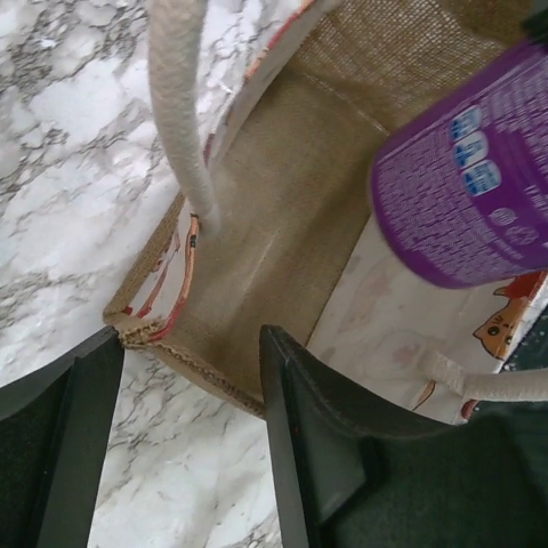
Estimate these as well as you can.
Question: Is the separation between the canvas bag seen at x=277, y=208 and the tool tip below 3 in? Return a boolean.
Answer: False

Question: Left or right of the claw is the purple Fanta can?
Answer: Right

